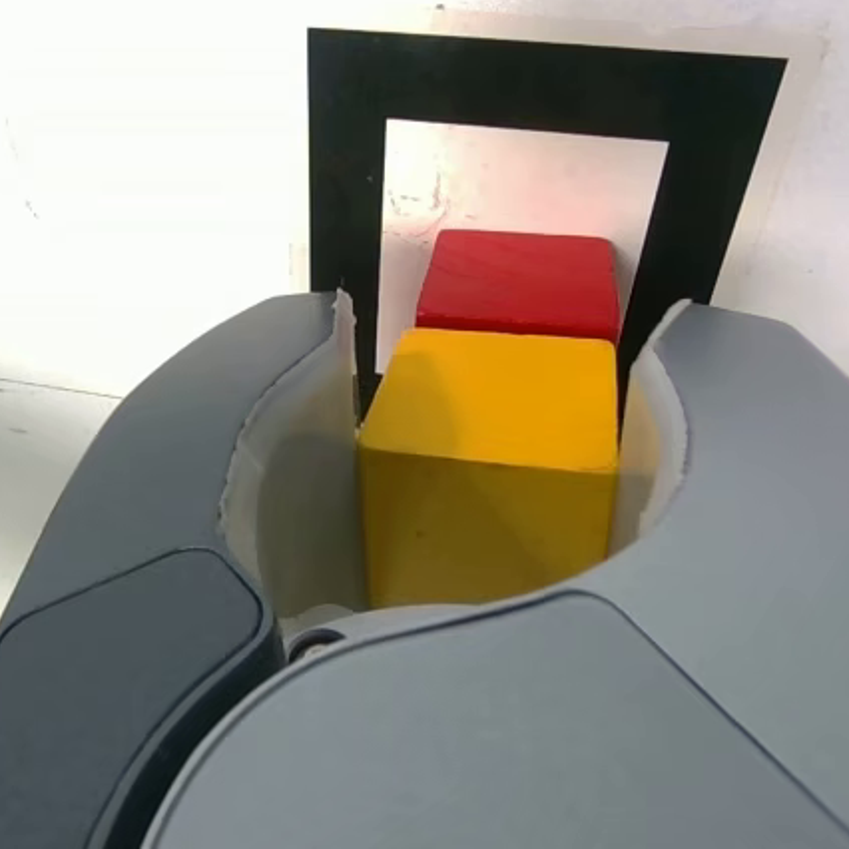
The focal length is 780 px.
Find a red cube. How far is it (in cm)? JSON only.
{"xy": [519, 280], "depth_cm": 16.3}
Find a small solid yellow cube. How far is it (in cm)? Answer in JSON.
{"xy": [487, 461], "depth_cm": 11.5}
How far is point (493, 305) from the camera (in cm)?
15.4
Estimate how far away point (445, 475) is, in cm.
11.8
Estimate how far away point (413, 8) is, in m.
0.16
